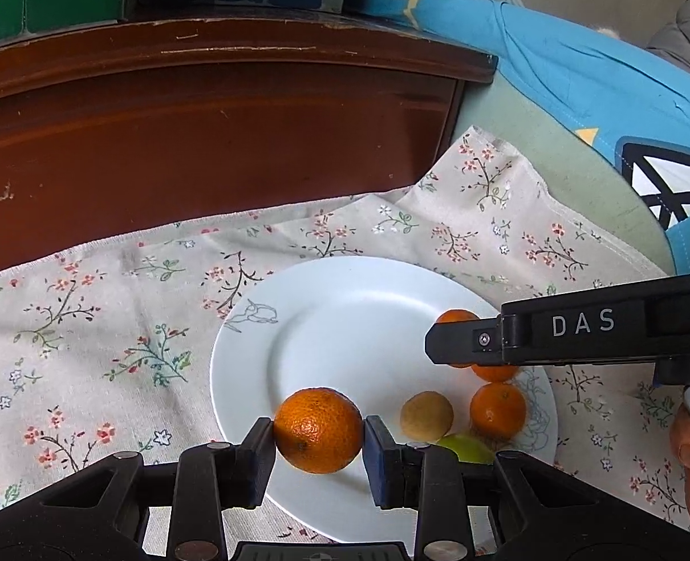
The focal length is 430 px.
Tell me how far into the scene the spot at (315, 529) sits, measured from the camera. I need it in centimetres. ~15 cm.
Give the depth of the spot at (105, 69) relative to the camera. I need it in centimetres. ~19 cm.
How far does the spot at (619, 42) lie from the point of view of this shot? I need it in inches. ~10 in.
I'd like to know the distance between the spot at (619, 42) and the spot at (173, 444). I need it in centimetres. ~41 cm.
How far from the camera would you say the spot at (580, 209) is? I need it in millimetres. ~303 mm.
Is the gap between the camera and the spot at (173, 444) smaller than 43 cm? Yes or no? Yes.
